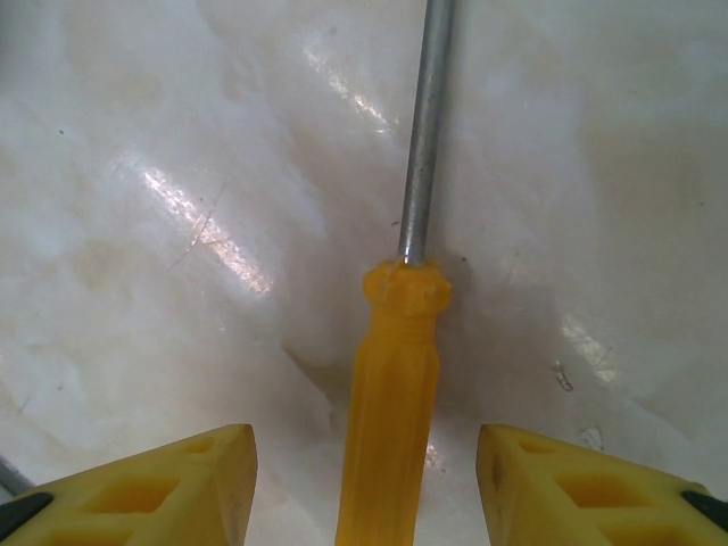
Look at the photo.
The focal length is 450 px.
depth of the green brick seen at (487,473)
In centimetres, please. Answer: green brick not visible
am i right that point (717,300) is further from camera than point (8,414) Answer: no
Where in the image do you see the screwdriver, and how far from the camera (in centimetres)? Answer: (395,387), 8.6 centimetres
